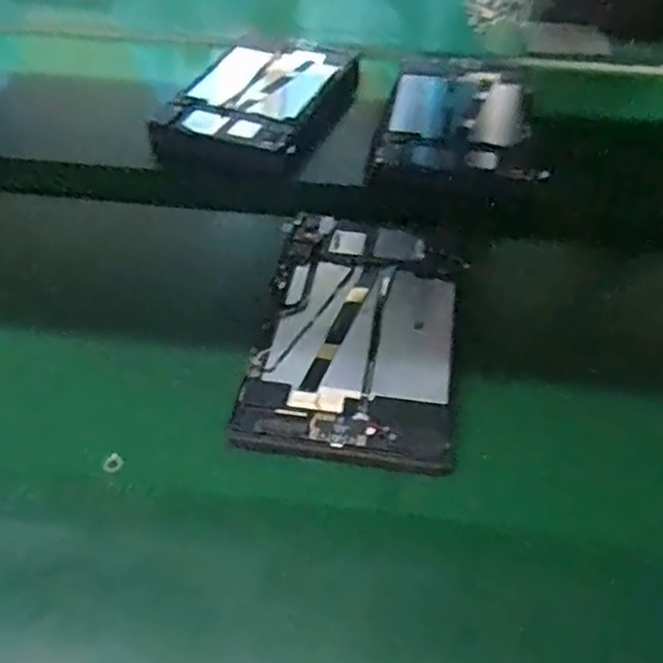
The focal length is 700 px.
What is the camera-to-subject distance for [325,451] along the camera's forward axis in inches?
17.99

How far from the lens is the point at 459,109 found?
0.74 metres

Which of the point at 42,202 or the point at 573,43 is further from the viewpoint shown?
the point at 573,43

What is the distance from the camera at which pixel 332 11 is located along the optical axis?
1.17m

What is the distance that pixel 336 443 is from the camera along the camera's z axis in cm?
45.9

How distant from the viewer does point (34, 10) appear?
38.01 inches

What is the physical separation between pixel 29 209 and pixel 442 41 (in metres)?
0.86

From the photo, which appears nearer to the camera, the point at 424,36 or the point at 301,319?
the point at 301,319

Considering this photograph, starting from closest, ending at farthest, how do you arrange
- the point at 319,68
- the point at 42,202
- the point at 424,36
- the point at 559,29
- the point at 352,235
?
the point at 352,235, the point at 42,202, the point at 319,68, the point at 559,29, the point at 424,36

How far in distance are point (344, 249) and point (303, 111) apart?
20.4 centimetres

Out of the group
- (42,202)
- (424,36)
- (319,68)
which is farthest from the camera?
(424,36)

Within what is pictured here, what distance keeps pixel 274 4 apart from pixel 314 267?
716 millimetres

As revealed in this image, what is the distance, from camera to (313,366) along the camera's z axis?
508 mm

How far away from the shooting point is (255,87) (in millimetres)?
778

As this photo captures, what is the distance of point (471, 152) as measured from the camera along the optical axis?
27.24 inches

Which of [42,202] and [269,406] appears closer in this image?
[269,406]

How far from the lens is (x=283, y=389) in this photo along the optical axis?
1.620ft

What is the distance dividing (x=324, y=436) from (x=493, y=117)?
1.421ft

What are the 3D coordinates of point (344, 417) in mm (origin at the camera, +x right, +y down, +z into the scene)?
(9, 58, 473)

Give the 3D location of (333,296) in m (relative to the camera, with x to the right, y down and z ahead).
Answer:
(0.002, -0.028, 0.557)

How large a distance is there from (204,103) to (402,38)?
0.64 metres

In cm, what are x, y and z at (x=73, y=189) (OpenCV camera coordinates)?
(-26.7, -14.7, 72.1)

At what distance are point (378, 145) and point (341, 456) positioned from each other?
35.4cm
